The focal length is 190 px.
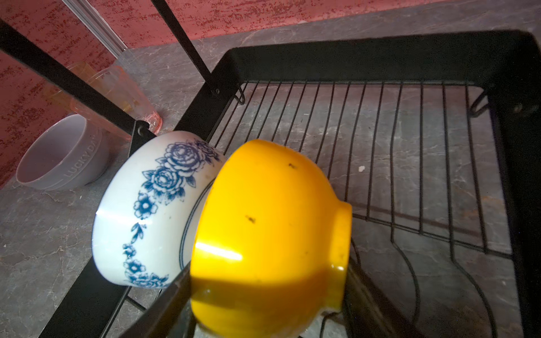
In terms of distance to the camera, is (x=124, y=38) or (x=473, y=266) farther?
(x=124, y=38)

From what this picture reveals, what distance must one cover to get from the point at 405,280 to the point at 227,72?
267mm

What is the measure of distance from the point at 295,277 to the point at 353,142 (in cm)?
17.0

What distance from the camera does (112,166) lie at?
12.59 inches

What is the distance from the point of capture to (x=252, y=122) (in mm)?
263

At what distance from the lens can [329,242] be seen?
85 millimetres

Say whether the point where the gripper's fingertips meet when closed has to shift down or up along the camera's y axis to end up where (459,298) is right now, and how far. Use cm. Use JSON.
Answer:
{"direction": "down", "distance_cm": 3.8}

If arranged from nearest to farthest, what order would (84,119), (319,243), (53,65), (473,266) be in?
(319,243)
(53,65)
(473,266)
(84,119)

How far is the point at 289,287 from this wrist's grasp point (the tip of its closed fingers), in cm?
2.3

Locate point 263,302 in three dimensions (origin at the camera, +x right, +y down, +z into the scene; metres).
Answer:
(-0.001, 0.050, 0.073)

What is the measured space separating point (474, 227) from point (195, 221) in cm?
20.9

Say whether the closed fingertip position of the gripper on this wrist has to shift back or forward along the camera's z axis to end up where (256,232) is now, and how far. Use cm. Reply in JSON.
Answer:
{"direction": "back", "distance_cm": 1.7}

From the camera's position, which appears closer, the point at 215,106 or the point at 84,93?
the point at 84,93

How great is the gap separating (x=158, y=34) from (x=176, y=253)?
2.017ft

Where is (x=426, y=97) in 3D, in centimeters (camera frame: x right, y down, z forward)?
(17.6, -6.9, 20.9)

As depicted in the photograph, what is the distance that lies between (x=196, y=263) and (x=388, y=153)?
0.197 meters

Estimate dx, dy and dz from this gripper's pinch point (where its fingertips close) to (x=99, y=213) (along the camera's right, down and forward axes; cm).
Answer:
(-9.9, -2.3, 1.9)

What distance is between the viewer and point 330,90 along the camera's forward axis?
9.88 inches

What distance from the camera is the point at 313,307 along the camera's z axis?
0.080 m

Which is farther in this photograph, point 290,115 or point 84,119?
point 84,119

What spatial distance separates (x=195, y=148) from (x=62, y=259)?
0.950 feet

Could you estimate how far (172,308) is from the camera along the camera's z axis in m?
0.071

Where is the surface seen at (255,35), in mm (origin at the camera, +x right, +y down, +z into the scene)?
(-22, -245, 386)

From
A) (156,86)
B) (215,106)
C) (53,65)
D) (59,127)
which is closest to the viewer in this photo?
(53,65)

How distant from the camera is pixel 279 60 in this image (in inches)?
9.27

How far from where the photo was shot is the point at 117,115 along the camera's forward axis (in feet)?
0.470

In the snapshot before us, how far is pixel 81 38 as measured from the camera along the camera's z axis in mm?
518
